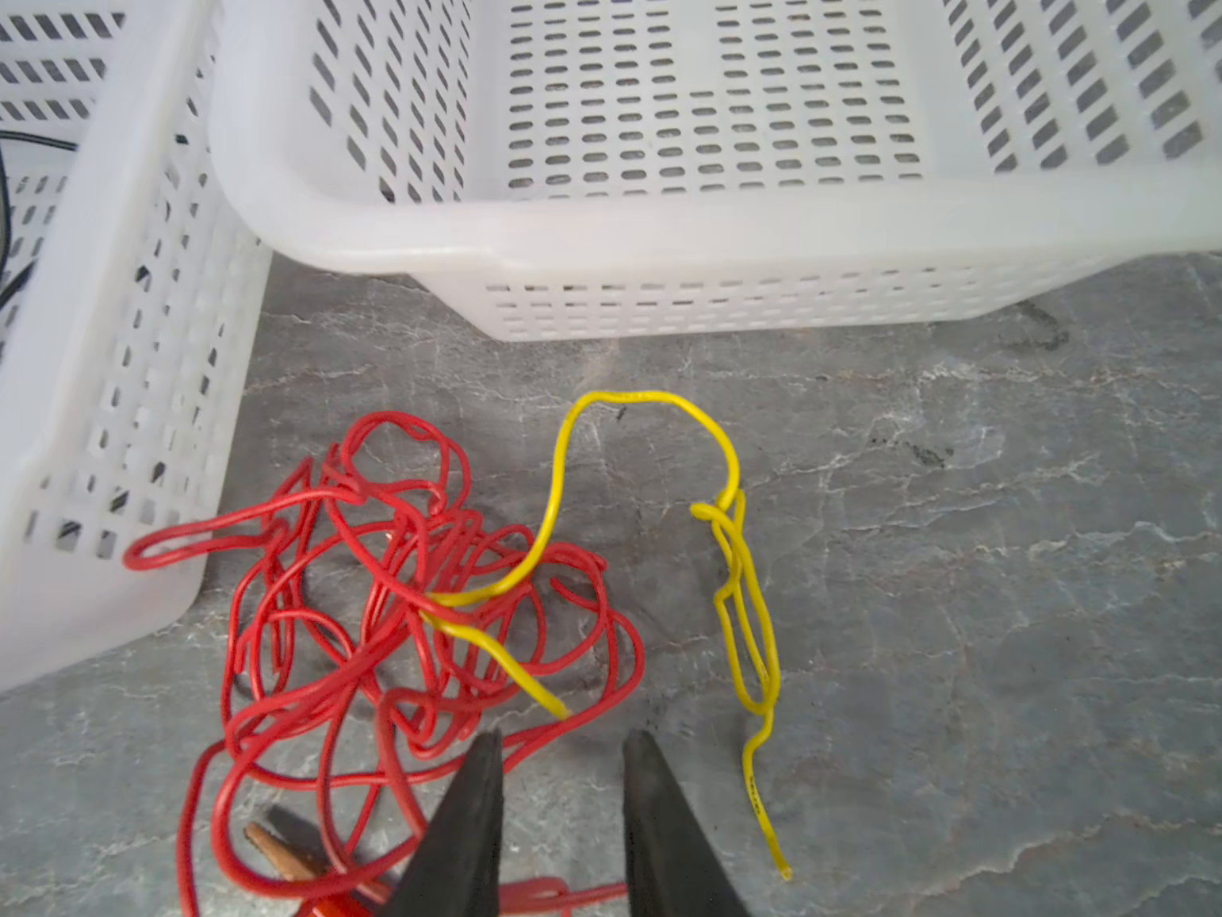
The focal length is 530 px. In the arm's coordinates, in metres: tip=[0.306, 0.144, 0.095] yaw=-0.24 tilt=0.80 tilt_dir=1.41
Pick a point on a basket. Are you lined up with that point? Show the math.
Basket: pixel (127, 458)
Where the gripper would land, going straight down: (574, 718)
Offset right in the picture ≈ -0.110 m
Offset up in the picture ≈ 0.062 m
Picture right, in the arm's axes = (cos(yaw), sin(yaw)) = (cos(-0.24), sin(-0.24)) = (0.971, -0.238)
Picture up, in the arm's axes = (-sin(yaw), cos(yaw)) = (0.238, 0.971)
Move = offset right * picture right + offset up * picture up = -0.110 * (0.971, -0.238) + 0.062 * (0.238, 0.971) = (-0.092, 0.086) m
Target = tip + move = (0.306, 0.144) + (-0.092, 0.086) = (0.214, 0.230) m
Distance to move = sqrt((-0.092)^2 + 0.086^2) = 0.126 m
Lined up (within 0.02 m)? 0.126 >= 0.02, so no
